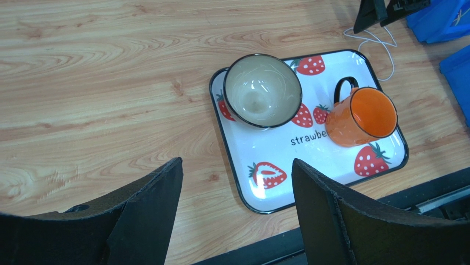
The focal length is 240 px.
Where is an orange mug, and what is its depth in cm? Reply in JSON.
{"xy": [356, 131], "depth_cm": 38.4}
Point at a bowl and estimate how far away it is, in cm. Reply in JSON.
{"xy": [261, 83], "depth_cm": 42.9}
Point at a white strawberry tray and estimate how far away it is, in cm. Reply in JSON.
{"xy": [263, 151], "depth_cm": 42.0}
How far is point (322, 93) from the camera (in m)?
0.480
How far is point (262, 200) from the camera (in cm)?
39.3
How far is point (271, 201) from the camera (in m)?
0.396
